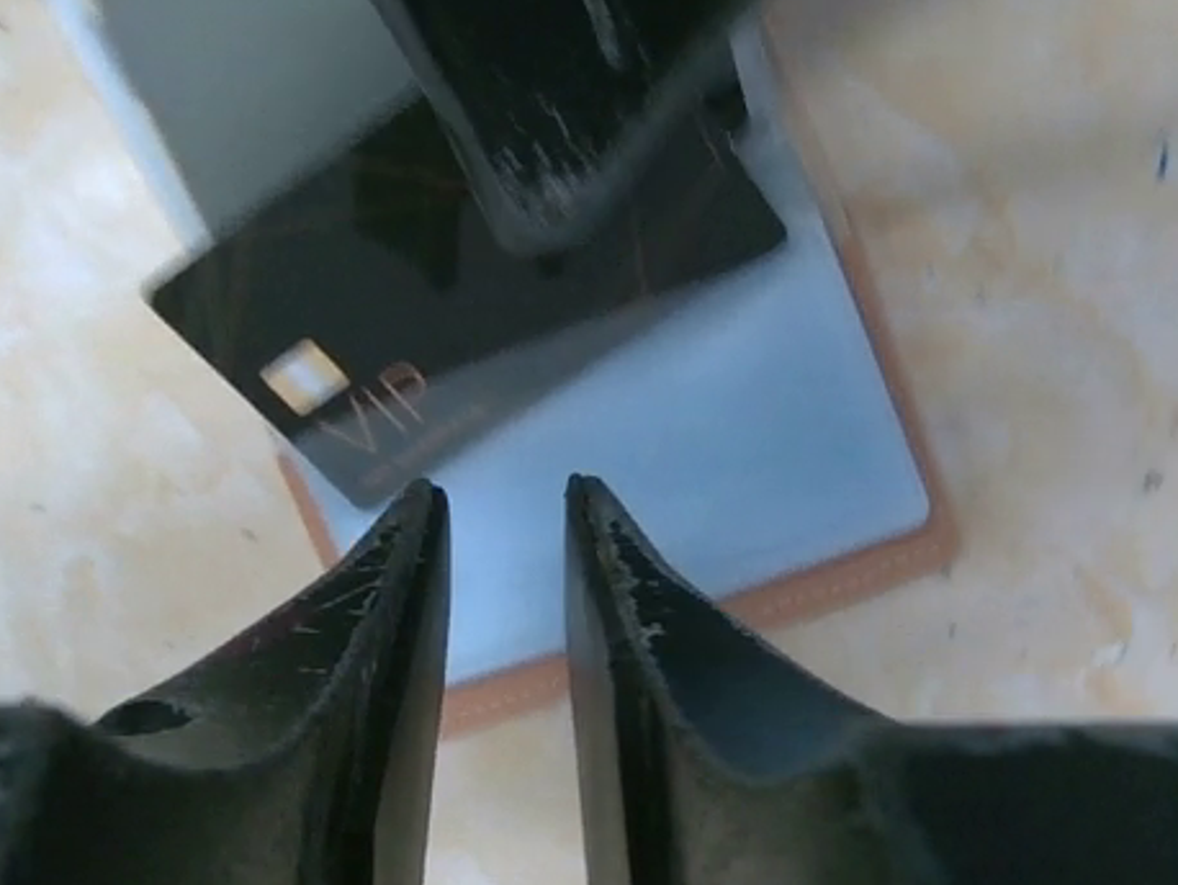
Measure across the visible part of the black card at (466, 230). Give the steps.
Real span ≈ 5.0 cm
Opposite edges: (391, 112), (561, 379)
Apparent span = √((561 - 391)² + (379 - 112)²) = 317 px
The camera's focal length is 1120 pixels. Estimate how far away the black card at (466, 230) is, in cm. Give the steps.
Distance from the camera = focal length × real span / apparent span = 1120 × 5.0 / 317 = 17.7 cm
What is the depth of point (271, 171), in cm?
17.4
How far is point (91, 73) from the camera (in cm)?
18.9
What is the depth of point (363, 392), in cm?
18.2
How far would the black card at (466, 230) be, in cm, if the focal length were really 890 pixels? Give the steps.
Distance from the camera = focal length × real span / apparent span = 890 × 5.0 / 317 = 14.0 cm
